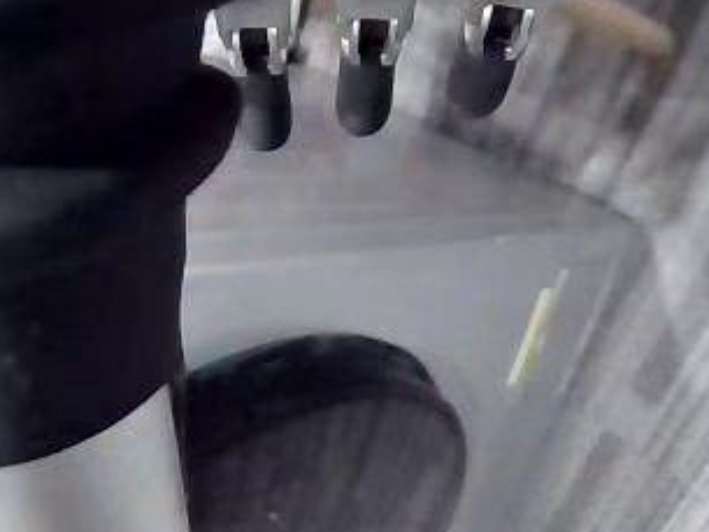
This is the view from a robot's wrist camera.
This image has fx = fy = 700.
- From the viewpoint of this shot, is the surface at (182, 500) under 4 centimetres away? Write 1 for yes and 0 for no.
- 0
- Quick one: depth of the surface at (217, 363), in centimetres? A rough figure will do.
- 36 centimetres
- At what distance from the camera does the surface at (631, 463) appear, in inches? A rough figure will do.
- 28 inches
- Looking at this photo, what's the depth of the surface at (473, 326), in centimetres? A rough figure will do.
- 51 centimetres
